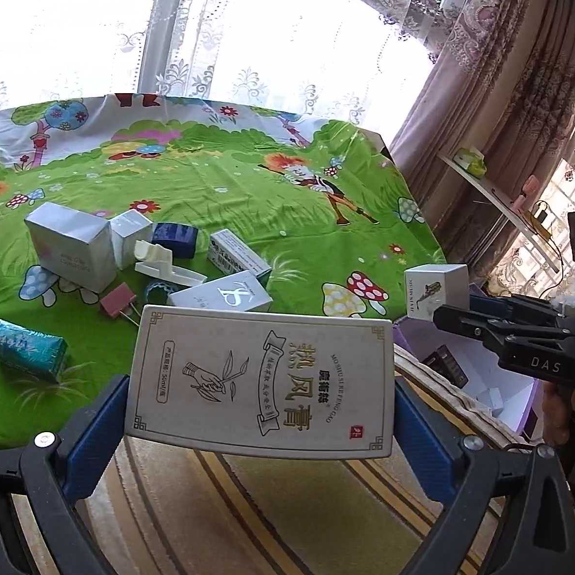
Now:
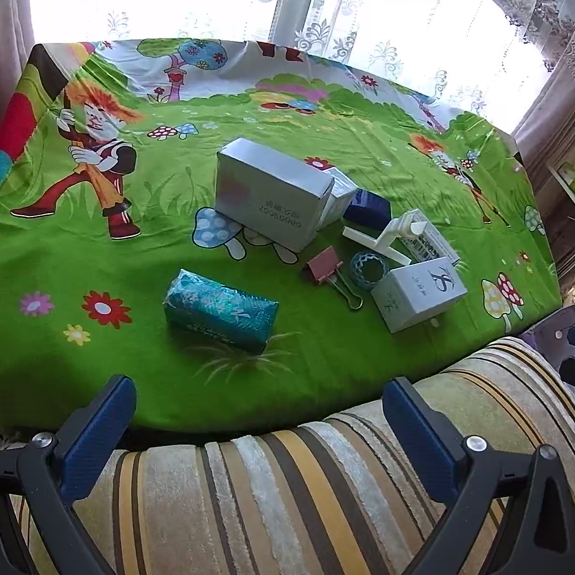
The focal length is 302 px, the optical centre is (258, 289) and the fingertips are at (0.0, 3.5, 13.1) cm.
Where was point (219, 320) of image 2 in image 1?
[19, 356]
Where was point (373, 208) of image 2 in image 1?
[171, 239]
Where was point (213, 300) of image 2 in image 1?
[15, 340]
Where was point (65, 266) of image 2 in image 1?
out of view
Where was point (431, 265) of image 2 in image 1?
[225, 281]
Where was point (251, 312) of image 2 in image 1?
[40, 348]
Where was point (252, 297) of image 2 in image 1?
[45, 336]
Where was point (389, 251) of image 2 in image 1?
[175, 278]
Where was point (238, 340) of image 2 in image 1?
[35, 371]
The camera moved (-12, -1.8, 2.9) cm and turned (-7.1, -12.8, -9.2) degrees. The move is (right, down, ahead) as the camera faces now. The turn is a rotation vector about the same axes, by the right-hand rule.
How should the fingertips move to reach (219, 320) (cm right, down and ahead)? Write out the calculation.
Same point in image 1: (19, 356)
Lens distortion: too large to triangulate
Depth: about 18.4 cm
Right of the camera = (x - centre x) * depth / focal length = (219 - 258) * 18.4 / 302 = -2.4 cm
Down from the camera = (y - centre y) * depth / focal length = (320 - 289) * 18.4 / 302 = 1.9 cm
Offset = (right, down, depth) - fingertips = (-2.4, 1.9, 18.4) - (0.0, 3.5, 13.1) = (-2.4, -1.6, 5.3) cm
Would closing now pinch that exact spot? no
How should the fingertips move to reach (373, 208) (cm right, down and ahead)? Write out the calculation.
Same point in image 1: (171, 239)
Lens distortion: too large to triangulate
Depth: about 27.9 cm
Right of the camera: about 11.6 cm
Down from the camera: about -8.2 cm
Offset = (right, down, depth) - fingertips = (11.6, -8.2, 27.9) - (0.0, 3.5, 13.1) = (11.6, -11.7, 14.8) cm
Would closing now pinch that exact spot? no
